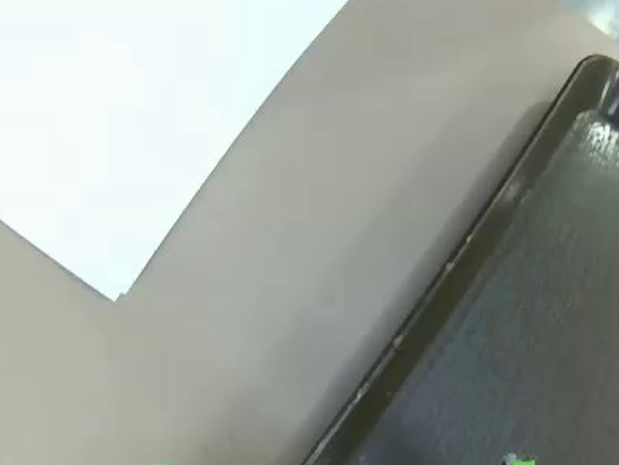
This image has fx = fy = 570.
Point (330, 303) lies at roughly 25.7 centimetres from the camera.
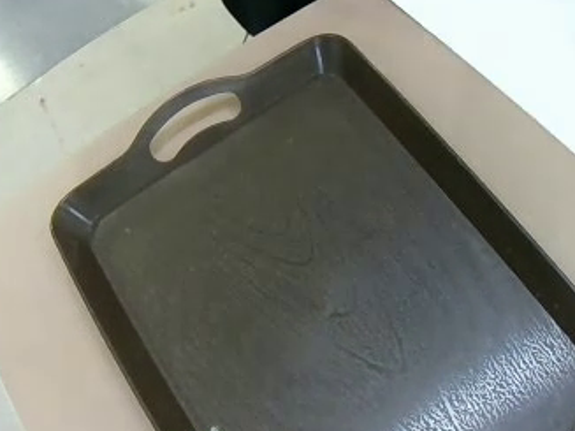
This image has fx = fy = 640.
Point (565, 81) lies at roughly 50.2 centimetres from the camera.
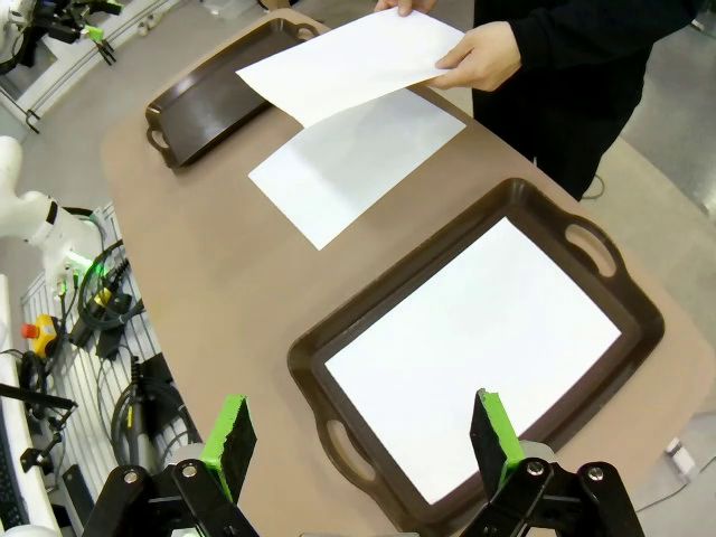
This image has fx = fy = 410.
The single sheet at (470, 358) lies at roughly 44.9 centimetres from the camera.
